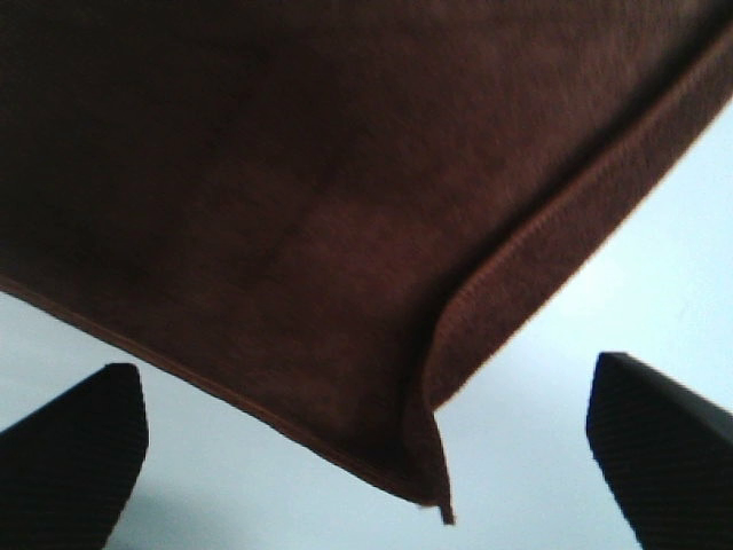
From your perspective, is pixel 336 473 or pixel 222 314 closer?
pixel 222 314

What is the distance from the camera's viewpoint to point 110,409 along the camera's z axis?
0.10m

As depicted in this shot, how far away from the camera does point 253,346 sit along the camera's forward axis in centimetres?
18.2

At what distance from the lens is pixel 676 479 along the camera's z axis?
93mm

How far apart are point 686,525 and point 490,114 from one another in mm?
111

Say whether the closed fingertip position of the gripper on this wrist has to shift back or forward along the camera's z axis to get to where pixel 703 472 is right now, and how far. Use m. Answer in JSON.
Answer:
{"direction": "back", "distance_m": 0.035}

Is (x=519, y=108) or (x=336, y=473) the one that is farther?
(x=336, y=473)

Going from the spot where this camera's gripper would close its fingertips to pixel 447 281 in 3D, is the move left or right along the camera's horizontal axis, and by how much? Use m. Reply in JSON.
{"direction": "right", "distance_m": 0.027}

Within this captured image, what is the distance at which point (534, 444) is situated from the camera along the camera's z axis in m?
0.22

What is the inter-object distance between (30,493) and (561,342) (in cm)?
16.8

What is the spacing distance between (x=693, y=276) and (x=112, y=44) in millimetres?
195

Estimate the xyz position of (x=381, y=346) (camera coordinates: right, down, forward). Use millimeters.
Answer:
(6, 32, 188)

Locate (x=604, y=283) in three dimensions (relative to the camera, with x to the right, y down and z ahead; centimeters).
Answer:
(8.2, 1.1, 19.4)

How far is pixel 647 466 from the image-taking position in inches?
3.97

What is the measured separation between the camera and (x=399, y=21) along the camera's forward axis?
0.489ft

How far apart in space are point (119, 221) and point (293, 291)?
2.13 inches

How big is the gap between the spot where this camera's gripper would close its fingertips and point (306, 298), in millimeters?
62

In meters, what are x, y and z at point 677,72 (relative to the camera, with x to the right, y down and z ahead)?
(0.091, -0.052, 0.166)

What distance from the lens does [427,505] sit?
22.1 cm

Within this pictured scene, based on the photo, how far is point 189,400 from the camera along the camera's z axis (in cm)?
19.2

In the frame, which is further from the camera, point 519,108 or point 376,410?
point 376,410

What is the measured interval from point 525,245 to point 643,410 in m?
0.08

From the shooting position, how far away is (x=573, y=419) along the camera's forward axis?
21.5cm

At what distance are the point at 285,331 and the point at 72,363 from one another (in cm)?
6.8

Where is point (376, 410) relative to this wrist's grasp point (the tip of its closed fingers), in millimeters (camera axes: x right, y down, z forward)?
(4, 24, 77)
